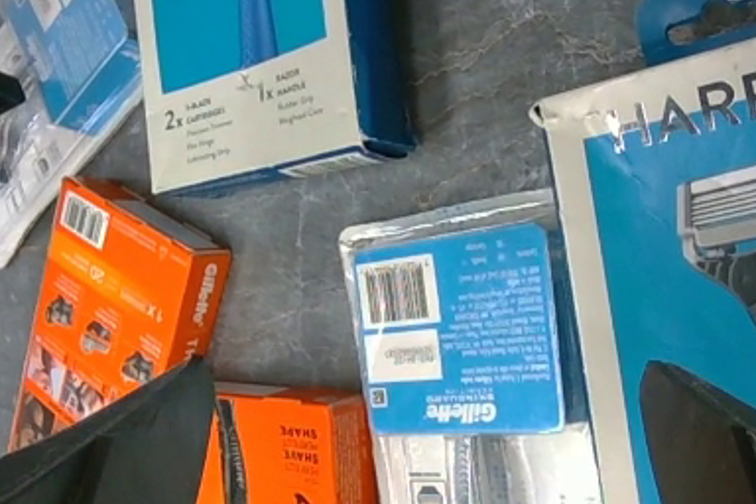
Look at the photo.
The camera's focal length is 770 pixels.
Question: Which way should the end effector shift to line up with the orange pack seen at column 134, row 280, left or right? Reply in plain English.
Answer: With respect to the fingers, the orange pack seen at column 134, row 280 is located on the left.

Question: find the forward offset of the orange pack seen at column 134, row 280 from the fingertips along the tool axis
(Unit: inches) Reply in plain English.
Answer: Only counting the approach direction, the orange pack seen at column 134, row 280 is forward of the fingertip plane by 5.7 inches.

